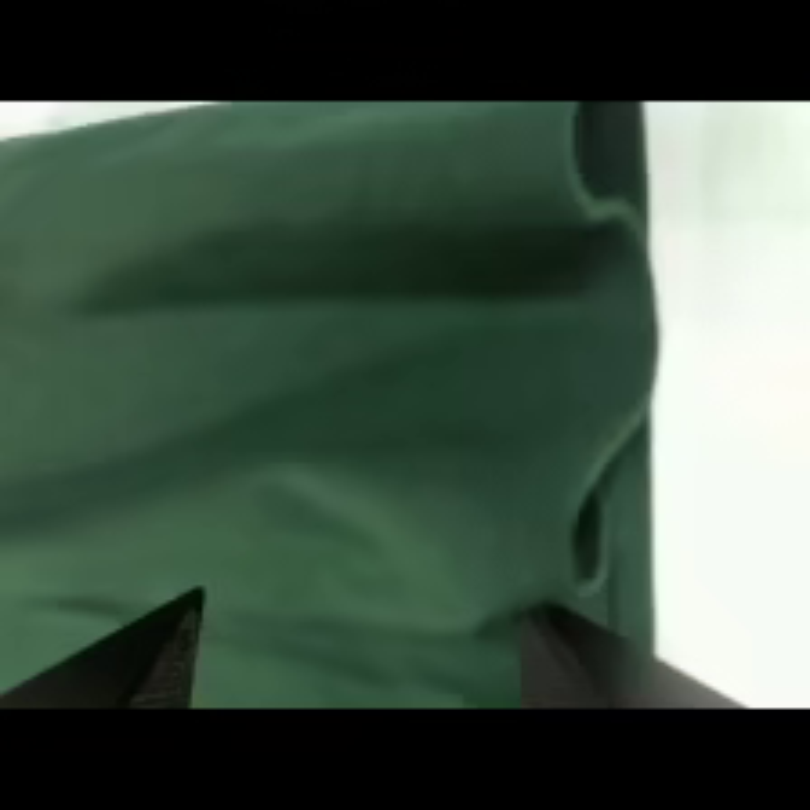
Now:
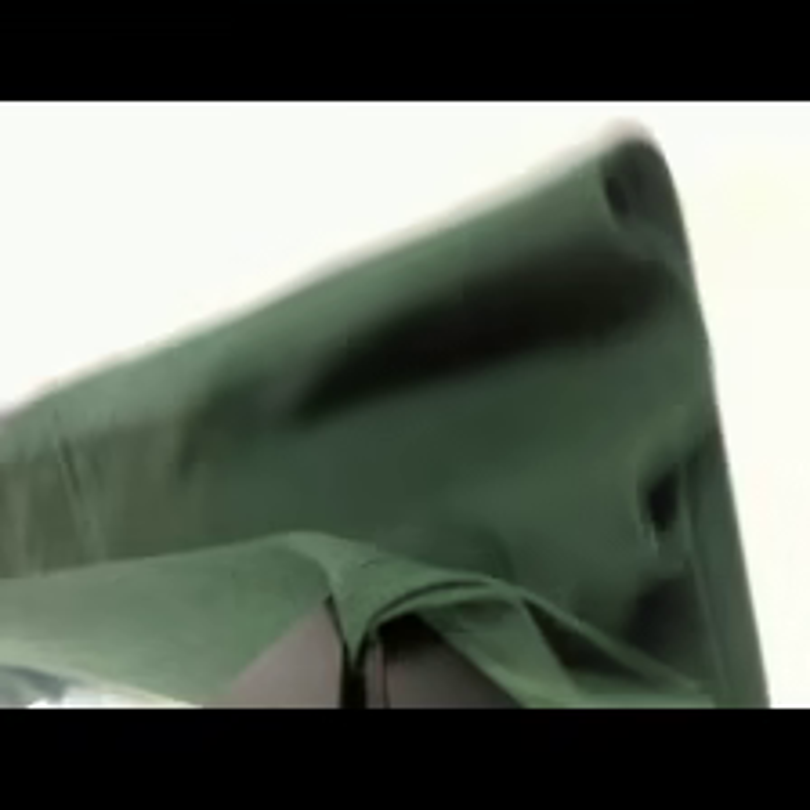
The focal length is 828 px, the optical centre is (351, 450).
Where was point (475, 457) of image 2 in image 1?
[327, 412]
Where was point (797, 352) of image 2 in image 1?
[730, 358]
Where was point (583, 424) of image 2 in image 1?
[463, 394]
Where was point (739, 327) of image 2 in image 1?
[667, 318]
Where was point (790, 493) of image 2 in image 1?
[691, 503]
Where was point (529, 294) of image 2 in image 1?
[407, 230]
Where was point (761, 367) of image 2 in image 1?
[685, 367]
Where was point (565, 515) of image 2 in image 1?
[434, 488]
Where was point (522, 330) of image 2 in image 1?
[395, 273]
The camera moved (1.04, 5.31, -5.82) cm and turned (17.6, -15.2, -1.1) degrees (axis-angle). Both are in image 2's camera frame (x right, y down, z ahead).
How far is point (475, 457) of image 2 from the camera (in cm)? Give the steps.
Match in image 1: (327, 412)
Lens distortion: small
Without the rotation = (327, 412) rotated by (-17.6, 15.2, 1.1) degrees = (553, 677)
Disparity in y = 677 − 457 = 220 px
Pixels from centre = 677 − 450 = 227 px
Depth = (focal length × move down − pixels from centre × move ahead) / disparity = (828 × 5.31 − 227 × (-5.82)) / 220 = (4396.68 − (-1321.14)) / 220 = 5717.82 / 220 = 26.0 cm
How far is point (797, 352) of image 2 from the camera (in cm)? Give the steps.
Match in image 1: (730, 358)
Lens distortion: small
Without the rotation = (730, 358) rotated by (-17.6, 15.2, 1.1) degrees = (1051, 635)
Disparity in y = 635 − 352 = 283 px
Pixels from centre = 635 − 450 = 185 px
Depth = (focal length × move down − pixels from centre × move ahead) / disparity = (828 × 5.31 − 185 × (-5.82)) / 283 = (4396.68 − (-1076.7)) / 283 = 5473.38 / 283 = 19.3 cm
